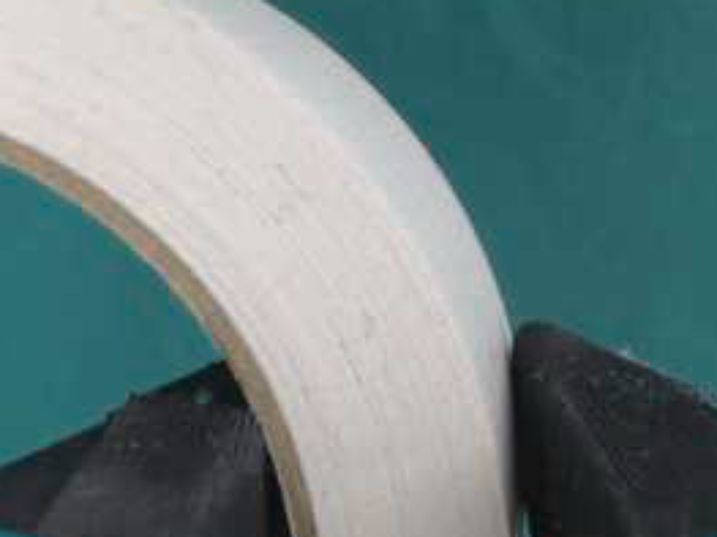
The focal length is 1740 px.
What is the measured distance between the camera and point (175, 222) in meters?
0.122

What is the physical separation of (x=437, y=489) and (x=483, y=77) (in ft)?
0.547

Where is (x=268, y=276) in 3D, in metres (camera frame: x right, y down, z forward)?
(-0.006, 0.001, 0.123)

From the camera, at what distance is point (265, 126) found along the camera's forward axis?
0.121m

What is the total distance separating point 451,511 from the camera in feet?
0.410

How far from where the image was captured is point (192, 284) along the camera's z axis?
12.3 centimetres

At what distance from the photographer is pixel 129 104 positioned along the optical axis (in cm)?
12.1

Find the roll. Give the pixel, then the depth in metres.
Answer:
(143,126), 0.121 metres

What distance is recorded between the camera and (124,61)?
121 mm

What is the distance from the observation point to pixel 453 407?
12.4cm

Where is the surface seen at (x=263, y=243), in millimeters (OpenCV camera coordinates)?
(-7, -2, 122)

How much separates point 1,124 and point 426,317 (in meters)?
0.033

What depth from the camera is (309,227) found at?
0.401 ft
